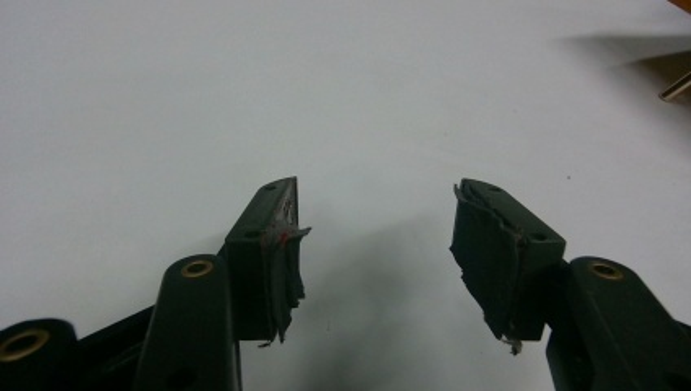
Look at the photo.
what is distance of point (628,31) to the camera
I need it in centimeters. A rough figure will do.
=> ~28 cm.
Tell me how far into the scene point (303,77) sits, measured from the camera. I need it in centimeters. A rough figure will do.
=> ~19 cm.
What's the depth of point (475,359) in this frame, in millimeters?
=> ~113 mm.
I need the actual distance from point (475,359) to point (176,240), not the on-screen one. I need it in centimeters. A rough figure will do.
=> ~11 cm.
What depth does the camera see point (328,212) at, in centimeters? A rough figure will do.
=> ~14 cm.
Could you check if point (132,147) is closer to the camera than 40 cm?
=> Yes.
